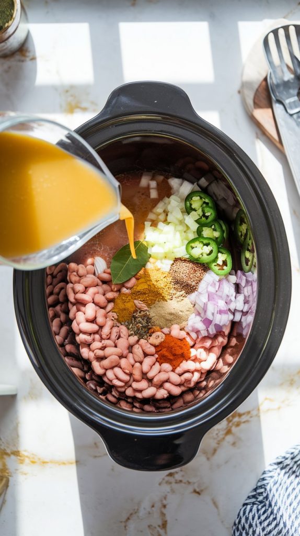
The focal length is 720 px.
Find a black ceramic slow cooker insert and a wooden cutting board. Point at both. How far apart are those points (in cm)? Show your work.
Black ceramic slow cooker insert: at (161, 146), depth ≈ 72.0 cm
Wooden cutting board: at (260, 87), depth ≈ 80.3 cm
Difference across the image ≈ 13.7 cm
Depth difference = 80.3 - 72.0 = 8.3 cm
Distance = sqrt(difference across the image^2 + depth difference^2) = sqrt(13.7^2 + 8.3^2) = 16.0 cm
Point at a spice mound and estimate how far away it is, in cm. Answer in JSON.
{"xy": [143, 293], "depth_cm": 73.9}
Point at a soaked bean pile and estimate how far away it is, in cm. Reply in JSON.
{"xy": [124, 352], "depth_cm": 72.3}
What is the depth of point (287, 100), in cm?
78.3
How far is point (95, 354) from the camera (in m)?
0.714
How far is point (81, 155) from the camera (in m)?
0.612
